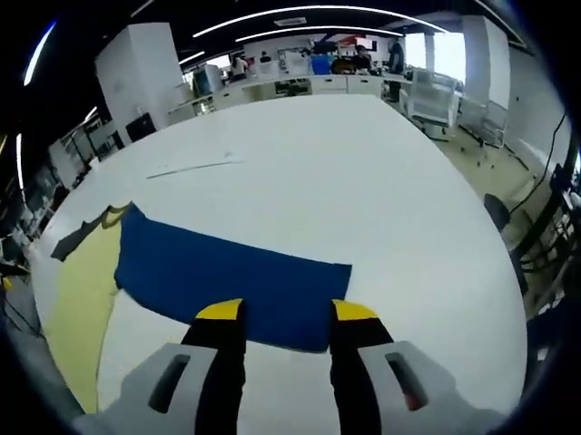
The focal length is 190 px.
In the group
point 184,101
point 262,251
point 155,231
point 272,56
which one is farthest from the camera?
point 272,56

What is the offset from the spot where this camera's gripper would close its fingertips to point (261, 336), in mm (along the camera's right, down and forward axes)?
(-32, 45, 12)

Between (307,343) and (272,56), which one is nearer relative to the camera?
(307,343)

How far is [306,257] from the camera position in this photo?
191 millimetres

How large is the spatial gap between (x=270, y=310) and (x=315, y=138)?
13.97 inches

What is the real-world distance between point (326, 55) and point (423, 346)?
242.3cm

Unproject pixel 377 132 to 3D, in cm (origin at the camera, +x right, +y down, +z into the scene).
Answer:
(21.0, -19.9, 38.0)

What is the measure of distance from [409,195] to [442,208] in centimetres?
5.4

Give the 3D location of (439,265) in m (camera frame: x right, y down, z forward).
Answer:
(0.161, 0.050, 0.150)

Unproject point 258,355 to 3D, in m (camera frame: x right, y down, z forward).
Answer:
(-0.024, 0.115, 0.129)

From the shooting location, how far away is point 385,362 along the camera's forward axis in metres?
0.047

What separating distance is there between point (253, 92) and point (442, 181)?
2.630m

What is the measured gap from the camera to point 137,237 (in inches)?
9.88

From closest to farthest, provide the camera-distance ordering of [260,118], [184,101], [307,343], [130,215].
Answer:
[307,343] → [130,215] → [260,118] → [184,101]

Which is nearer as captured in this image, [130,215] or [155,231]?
[155,231]

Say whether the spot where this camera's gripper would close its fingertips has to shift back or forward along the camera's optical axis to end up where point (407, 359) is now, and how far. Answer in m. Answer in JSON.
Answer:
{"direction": "back", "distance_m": 0.082}

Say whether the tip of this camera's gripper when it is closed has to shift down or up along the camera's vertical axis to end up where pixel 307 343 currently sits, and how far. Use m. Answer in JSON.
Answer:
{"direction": "down", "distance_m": 0.046}

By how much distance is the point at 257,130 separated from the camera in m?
0.484

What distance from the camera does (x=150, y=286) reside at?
0.184 metres

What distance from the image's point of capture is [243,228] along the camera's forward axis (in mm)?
234

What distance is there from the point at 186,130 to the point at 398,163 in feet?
2.657

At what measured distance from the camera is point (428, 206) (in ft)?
0.682

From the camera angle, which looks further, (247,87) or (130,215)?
(247,87)

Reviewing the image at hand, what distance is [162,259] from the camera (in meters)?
0.214

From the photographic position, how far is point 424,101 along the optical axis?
1226 mm

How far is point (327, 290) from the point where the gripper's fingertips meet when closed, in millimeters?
43

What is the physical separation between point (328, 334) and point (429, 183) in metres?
0.265
